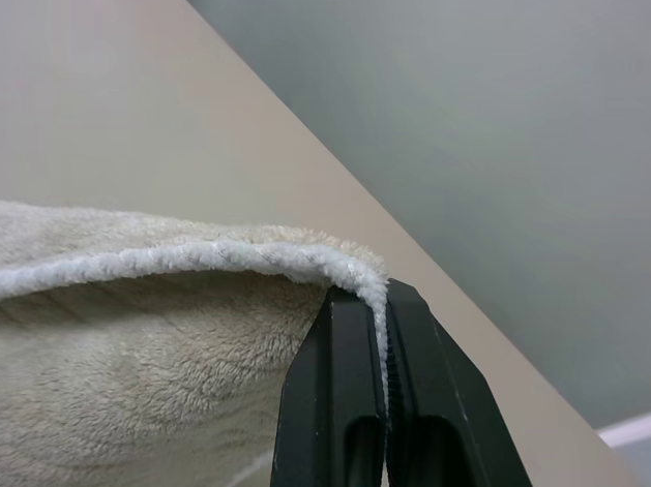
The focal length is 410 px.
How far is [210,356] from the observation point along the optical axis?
94 millimetres

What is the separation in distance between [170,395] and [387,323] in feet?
0.192

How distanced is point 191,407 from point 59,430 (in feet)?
0.131

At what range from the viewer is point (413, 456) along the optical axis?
0.210 feet

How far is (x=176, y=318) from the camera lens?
0.333 feet

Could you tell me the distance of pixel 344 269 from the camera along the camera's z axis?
8.0cm

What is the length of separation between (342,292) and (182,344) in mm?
45

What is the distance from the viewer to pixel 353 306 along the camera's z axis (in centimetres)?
7.6

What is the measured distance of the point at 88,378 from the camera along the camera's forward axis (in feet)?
0.347

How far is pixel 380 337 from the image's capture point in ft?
0.245

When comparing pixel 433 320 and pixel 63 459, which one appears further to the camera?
pixel 63 459

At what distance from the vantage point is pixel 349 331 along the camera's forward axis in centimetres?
7.1

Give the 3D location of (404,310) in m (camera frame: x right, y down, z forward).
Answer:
(0.015, 0.013, 0.076)

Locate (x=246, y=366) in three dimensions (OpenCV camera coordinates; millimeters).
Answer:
(-18, 28, 93)

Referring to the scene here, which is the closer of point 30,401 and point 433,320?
point 433,320

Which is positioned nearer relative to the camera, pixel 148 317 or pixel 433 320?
pixel 433 320

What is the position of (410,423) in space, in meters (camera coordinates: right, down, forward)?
(0.013, 0.028, 0.062)

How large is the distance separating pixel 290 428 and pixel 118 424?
0.064 m

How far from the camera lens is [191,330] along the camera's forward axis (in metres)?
0.098

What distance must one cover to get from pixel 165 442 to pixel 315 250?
2.70 inches

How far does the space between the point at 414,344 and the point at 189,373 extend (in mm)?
56
